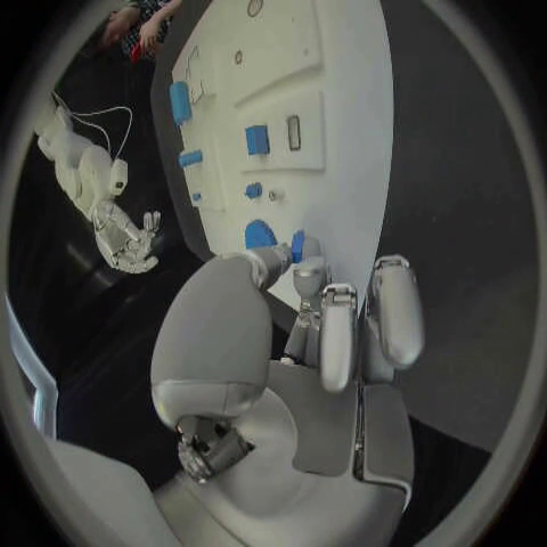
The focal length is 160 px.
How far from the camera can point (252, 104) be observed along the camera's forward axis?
121 millimetres

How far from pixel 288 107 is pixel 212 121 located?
138 millimetres

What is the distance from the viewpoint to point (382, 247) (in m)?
0.110

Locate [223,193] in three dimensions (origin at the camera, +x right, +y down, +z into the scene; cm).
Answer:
(-8.1, -10.2, 22.6)

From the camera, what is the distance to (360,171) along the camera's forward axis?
93mm

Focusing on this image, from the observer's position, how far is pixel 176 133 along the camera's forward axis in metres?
0.272

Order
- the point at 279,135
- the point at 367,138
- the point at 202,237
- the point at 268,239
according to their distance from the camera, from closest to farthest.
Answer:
the point at 367,138 < the point at 279,135 < the point at 268,239 < the point at 202,237

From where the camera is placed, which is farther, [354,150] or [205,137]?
[205,137]

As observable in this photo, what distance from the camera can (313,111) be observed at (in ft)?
0.295

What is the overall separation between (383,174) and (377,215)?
2.5cm

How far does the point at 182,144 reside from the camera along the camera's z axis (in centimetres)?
26.7

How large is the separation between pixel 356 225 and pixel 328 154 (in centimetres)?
5.1

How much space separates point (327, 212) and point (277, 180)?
0.198 feet

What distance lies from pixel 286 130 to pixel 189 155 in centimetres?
17.2

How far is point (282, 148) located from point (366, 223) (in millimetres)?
90

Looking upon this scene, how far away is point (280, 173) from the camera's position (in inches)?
5.60

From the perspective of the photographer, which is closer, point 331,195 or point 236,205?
point 331,195

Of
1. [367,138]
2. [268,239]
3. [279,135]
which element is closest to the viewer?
[367,138]

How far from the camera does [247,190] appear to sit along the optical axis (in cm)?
16.4

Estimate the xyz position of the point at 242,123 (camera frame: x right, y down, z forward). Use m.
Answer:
(-0.037, -0.134, 0.140)

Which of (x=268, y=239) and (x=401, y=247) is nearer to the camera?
(x=401, y=247)

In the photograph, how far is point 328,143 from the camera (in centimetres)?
9.8

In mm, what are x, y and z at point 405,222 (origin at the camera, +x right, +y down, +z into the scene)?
(99, -30, 88)
